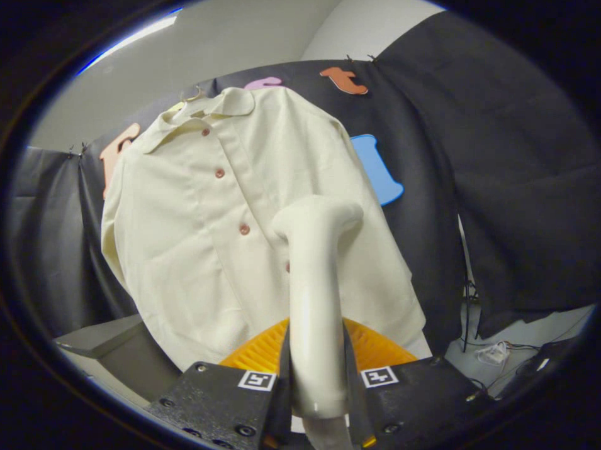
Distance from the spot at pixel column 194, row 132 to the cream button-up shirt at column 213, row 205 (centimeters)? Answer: Around 16.2 cm.
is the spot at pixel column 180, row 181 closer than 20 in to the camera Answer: Yes.
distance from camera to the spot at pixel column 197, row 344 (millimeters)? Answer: Around 210 mm.
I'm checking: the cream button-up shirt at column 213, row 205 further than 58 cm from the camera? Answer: No.
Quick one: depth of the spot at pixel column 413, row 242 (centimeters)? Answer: Around 64.2 cm.
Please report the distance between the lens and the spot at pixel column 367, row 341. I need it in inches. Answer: Around 3.8 in.
